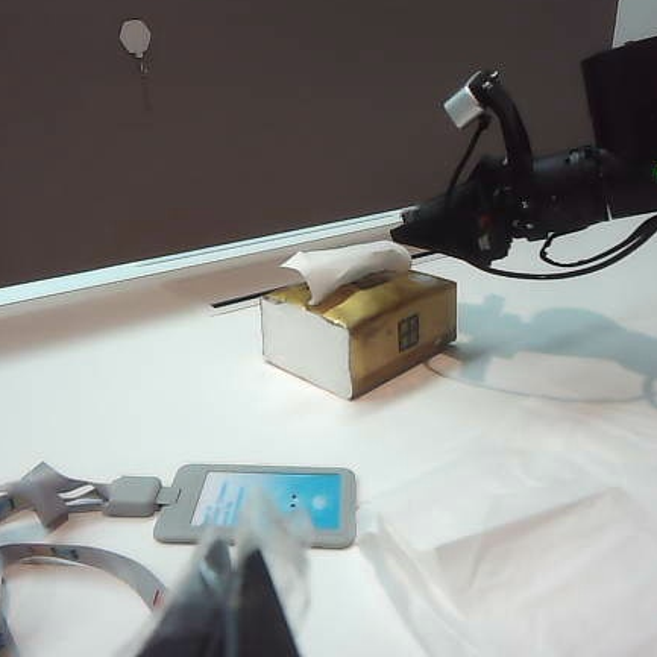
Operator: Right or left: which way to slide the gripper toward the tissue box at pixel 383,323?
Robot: right
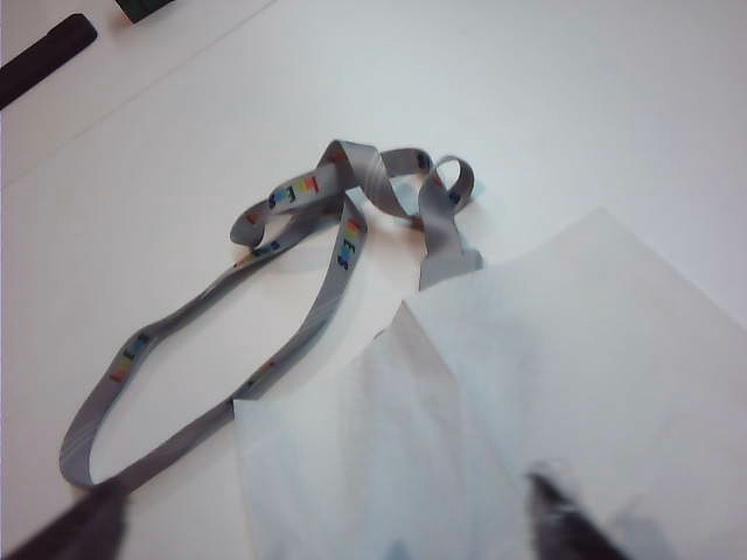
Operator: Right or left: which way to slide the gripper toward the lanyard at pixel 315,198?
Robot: left
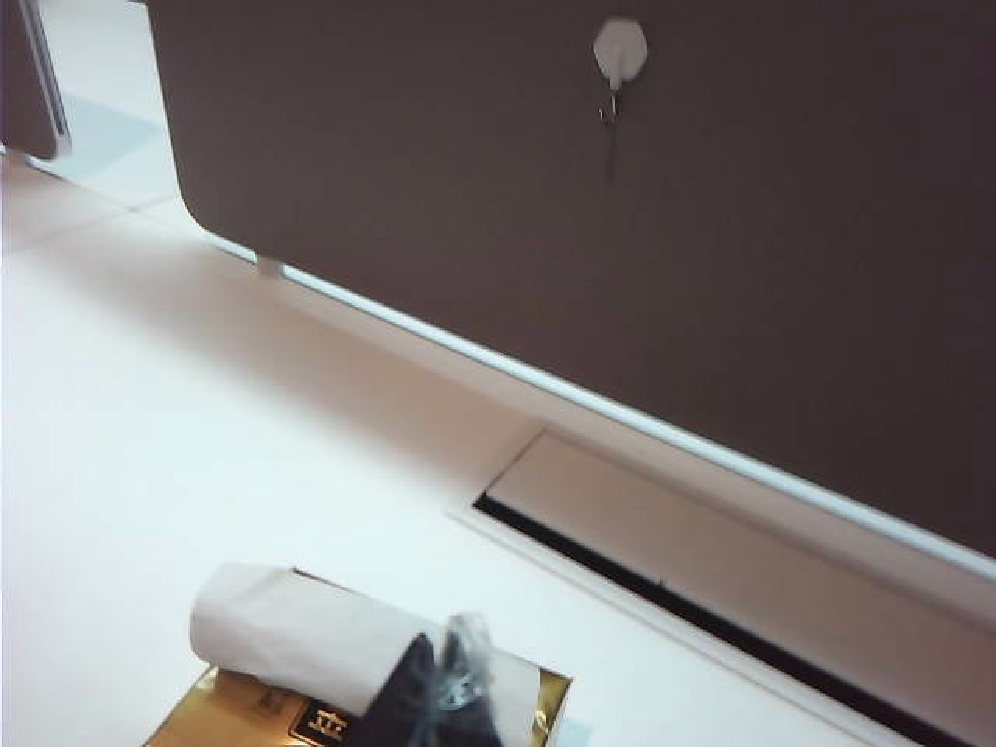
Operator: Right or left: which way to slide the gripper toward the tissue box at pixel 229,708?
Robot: left
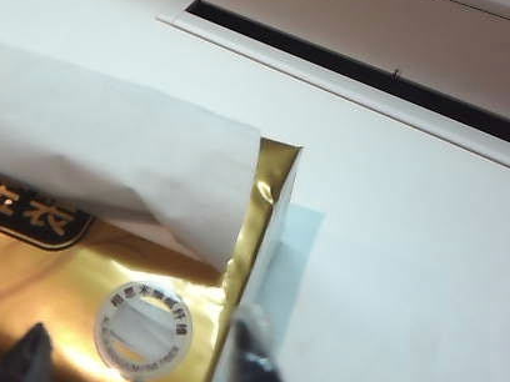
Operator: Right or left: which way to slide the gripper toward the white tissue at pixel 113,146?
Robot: left
